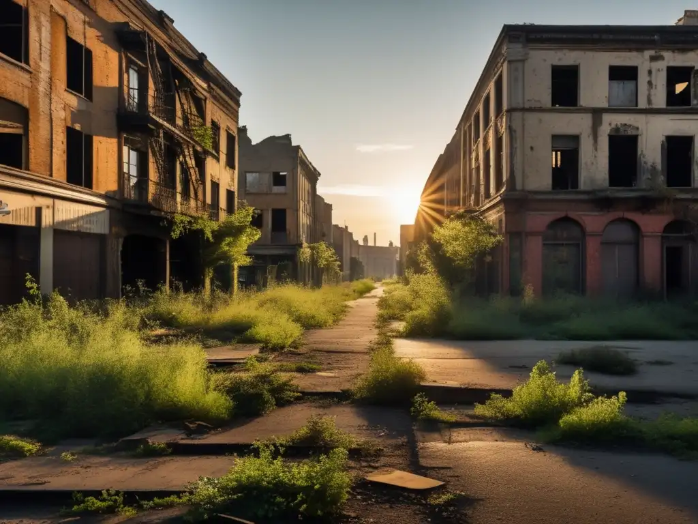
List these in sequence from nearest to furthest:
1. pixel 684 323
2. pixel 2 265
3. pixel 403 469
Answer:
pixel 403 469 → pixel 2 265 → pixel 684 323

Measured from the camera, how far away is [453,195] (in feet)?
123

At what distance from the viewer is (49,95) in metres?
13.9

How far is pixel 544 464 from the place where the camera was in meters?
5.03

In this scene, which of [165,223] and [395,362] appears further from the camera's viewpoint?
[165,223]

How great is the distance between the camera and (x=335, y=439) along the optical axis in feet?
18.2

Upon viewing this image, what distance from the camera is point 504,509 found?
4.09 m

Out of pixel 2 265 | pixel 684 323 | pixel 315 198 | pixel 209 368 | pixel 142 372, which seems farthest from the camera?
pixel 315 198

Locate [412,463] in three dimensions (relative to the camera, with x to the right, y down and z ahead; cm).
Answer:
(60, 190, 510)

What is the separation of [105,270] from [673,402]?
15.4 m

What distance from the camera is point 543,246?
21.6 metres

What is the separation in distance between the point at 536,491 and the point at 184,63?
74.1ft

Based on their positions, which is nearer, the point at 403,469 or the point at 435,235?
the point at 403,469

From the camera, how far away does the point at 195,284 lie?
2369cm

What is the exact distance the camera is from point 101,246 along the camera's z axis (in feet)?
55.2

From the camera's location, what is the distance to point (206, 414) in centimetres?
639

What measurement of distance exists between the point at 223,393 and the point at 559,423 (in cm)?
411

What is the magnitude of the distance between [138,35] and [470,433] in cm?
1680

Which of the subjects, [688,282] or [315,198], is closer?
[688,282]

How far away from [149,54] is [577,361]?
17.1 meters

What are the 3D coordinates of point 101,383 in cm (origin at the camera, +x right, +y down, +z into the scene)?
(-297, 146, 650)

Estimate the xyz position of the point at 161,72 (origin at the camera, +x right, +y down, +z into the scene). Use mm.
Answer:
(-7079, -7157, 20453)

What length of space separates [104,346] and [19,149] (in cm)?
775
